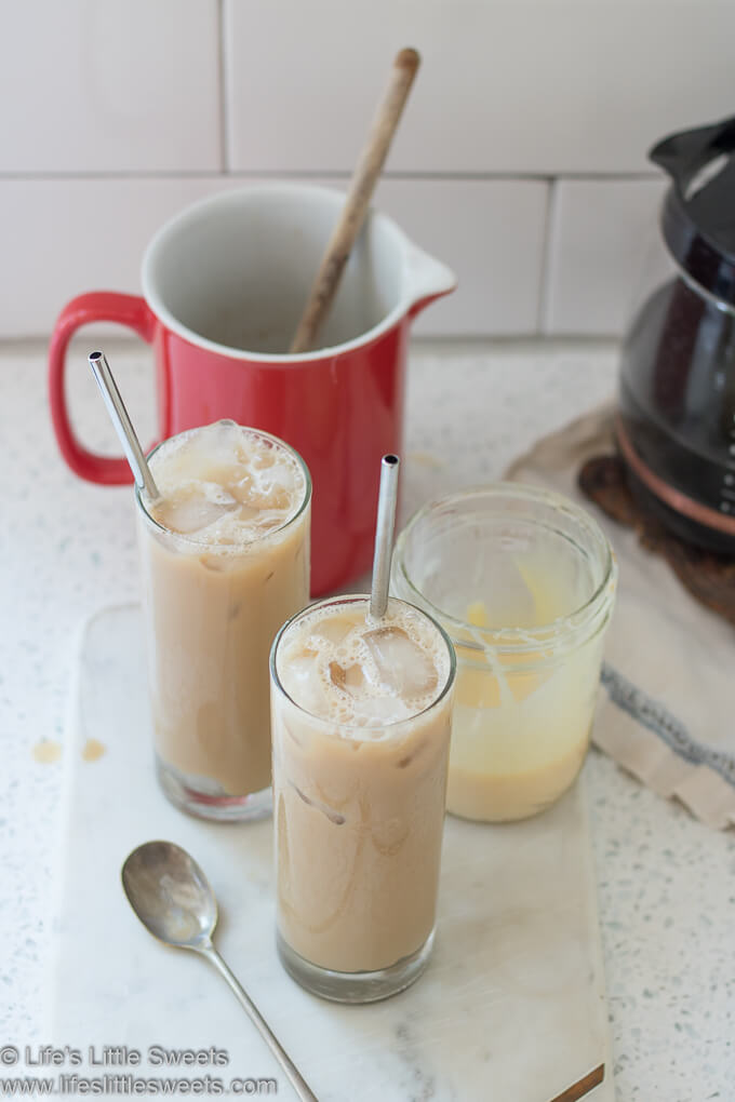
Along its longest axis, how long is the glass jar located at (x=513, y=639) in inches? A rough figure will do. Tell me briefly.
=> Around 5 inches, longest side.
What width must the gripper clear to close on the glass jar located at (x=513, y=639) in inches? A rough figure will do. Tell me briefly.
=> Approximately 3 inches.
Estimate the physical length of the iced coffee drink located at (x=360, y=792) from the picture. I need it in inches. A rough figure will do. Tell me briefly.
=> Around 6 inches, longest side.
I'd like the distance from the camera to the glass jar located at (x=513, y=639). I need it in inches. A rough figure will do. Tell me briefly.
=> 28 inches from the camera.
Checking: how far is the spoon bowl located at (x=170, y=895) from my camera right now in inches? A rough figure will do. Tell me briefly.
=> Around 29 inches.
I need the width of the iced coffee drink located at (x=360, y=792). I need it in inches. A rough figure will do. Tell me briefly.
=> 2 inches wide.
